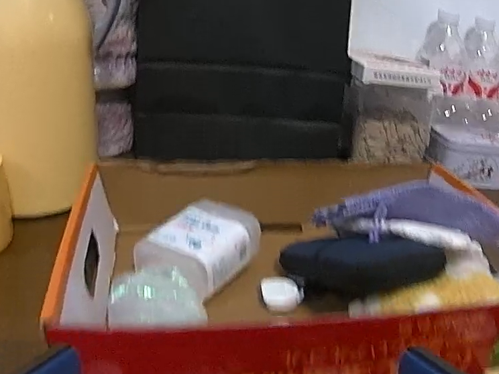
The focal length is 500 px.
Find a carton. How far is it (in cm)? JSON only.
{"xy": [253, 358], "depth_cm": 24.5}
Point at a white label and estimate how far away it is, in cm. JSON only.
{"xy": [197, 234], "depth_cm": 36.7}
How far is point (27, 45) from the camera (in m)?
0.40
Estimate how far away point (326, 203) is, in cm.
46.8
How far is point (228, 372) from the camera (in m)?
0.25
